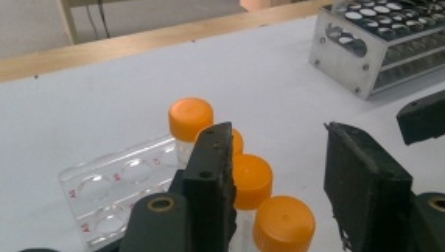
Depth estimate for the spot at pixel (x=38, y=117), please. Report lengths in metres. 0.347m
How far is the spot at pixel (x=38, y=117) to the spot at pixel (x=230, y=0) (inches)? 96.2in
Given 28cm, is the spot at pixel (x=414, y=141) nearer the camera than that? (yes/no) yes
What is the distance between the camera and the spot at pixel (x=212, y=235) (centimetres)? 8.1cm
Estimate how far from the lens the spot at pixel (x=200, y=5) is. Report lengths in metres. 2.492m
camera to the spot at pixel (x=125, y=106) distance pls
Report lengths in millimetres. 364mm
